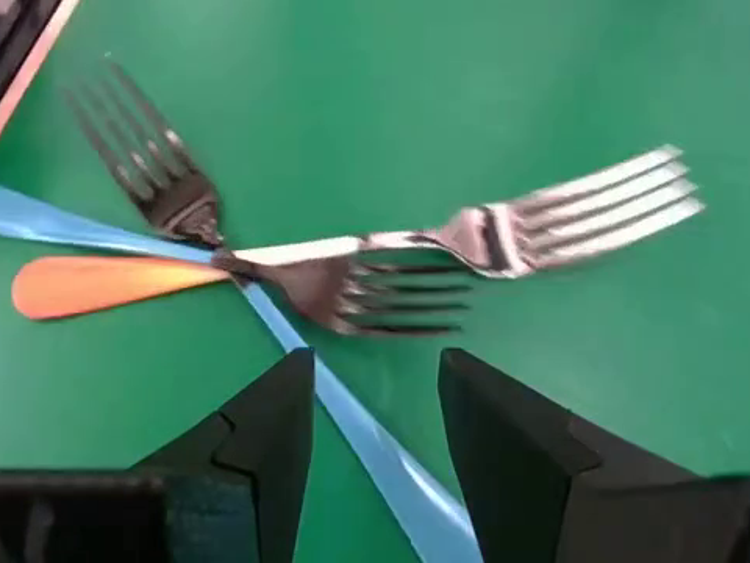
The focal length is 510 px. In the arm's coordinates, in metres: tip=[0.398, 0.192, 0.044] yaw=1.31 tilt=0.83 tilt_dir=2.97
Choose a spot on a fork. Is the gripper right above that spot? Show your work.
Fork: at (553, 227)
Going straight down, the gripper lands at: (382, 413)
Error right in the picture ≈ 0.057 m
Error up in the picture ≈ 0.057 m
Picture right, in the arm's axes = (cos(yaw), sin(yaw)) = (cos(1.31), sin(1.31)) = (0.258, 0.966)
Picture up, in the arm's axes = (-sin(yaw), cos(yaw)) = (-0.966, 0.258)
Move = error right * picture right + error up * picture up = 0.057 * (0.258, 0.966) + 0.057 * (-0.966, 0.258) = (-0.040, 0.070) m
New position = tip + move = (0.398, 0.192) + (-0.040, 0.070) = (0.358, 0.262) m
Distance to move = sqrt((-0.040)^2 + 0.070^2) = 0.081 m
Lined up (within 0.02 m)? 0.081 >= 0.02, so no
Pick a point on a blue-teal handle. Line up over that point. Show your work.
Blue-teal handle: at (5, 213)
Going straight down, the gripper lands at: (382, 413)
Error right in the picture ≈ -0.136 m
Error up in the picture ≈ 0.074 m
Picture right, in the arm's axes = (cos(yaw), sin(yaw)) = (cos(1.31), sin(1.31)) = (0.258, 0.966)
Picture up, in the arm's axes = (-sin(yaw), cos(yaw)) = (-0.966, 0.258)
Move = error right * picture right + error up * picture up = -0.136 * (0.258, 0.966) + 0.074 * (-0.966, 0.258) = (-0.107, -0.112) m
New position = tip + move = (0.398, 0.192) + (-0.107, -0.112) = (0.291, 0.080) m
Distance to move = sqrt((-0.107)^2 + (-0.112)^2) = 0.155 m
Lined up to begin with (within 0.02 m)? 0.155 >= 0.02, so no
